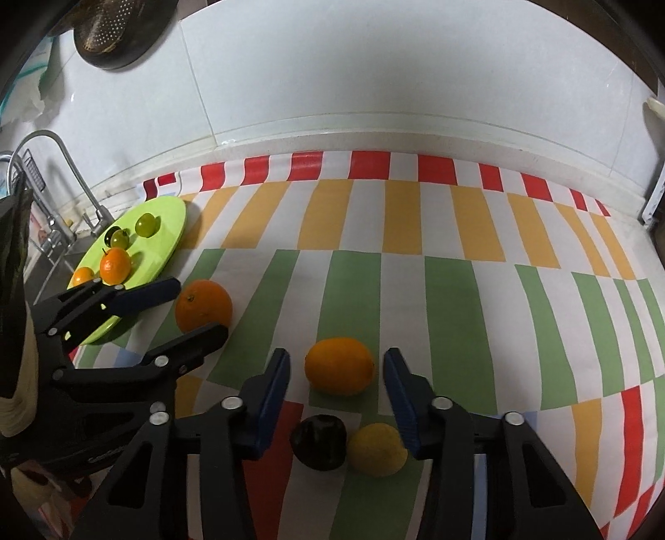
(1) For a 2.9 inches opening, is the smaller orange fruit at x=339, y=366 narrow enough?
Solution: Yep.
(2) What's the spatial distance between the yellow fruit at x=377, y=449 and the smaller orange fruit at x=339, y=366, in inches?
Solution: 1.7
(3) Camera-to-dark fruit at x=318, y=441 range, in inches?
Solution: 3.9
